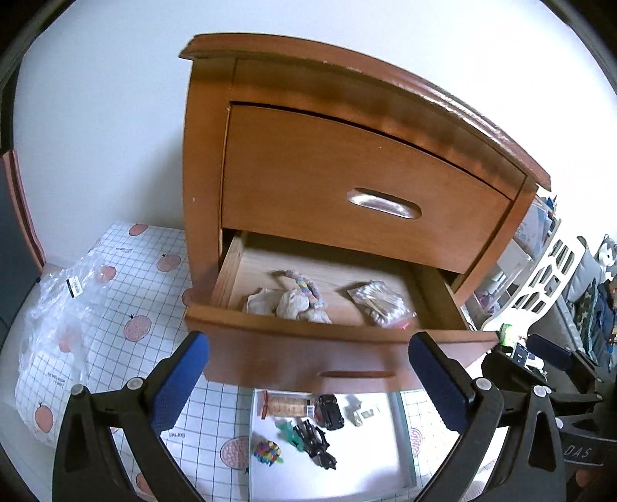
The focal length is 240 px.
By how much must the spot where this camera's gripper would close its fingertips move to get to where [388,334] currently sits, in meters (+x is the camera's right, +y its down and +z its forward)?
(0.081, 0.035, 0.086)

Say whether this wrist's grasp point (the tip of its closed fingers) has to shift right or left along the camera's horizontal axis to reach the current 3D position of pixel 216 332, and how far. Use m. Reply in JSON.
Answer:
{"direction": "left", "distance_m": 0.081}

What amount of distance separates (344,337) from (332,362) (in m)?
0.04

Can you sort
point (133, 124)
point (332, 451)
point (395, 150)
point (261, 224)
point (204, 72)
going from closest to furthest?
1. point (204, 72)
2. point (395, 150)
3. point (261, 224)
4. point (332, 451)
5. point (133, 124)

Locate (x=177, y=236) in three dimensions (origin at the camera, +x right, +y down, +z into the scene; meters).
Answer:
(-0.412, -0.085, 0.674)

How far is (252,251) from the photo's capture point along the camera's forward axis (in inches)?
16.17

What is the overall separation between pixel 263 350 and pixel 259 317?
0.121ft

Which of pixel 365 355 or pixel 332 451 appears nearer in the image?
pixel 365 355

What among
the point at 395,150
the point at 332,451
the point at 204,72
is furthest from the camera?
the point at 332,451

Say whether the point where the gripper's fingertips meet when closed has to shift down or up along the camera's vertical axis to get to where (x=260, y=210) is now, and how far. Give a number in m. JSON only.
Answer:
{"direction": "up", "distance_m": 0.097}

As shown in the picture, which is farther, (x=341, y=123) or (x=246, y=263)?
(x=246, y=263)

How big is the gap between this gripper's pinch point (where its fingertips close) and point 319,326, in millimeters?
82

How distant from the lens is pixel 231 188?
248 mm

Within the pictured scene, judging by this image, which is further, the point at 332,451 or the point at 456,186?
the point at 332,451

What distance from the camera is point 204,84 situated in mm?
163

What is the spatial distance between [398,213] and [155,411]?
0.29 meters

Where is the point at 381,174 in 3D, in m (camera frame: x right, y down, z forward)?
(0.082, -0.098, 0.239)

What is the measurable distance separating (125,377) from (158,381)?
0.45 meters

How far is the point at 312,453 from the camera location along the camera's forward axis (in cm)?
30.6

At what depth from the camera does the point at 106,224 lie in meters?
0.67

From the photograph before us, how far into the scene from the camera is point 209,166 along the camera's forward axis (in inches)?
8.77

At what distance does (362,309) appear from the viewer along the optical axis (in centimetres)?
37.0

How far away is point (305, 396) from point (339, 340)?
26.3 centimetres

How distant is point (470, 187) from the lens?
23.9cm

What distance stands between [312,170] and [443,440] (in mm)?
602

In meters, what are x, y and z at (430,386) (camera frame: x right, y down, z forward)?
(0.052, 0.051, 0.080)

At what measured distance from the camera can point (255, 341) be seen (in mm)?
203
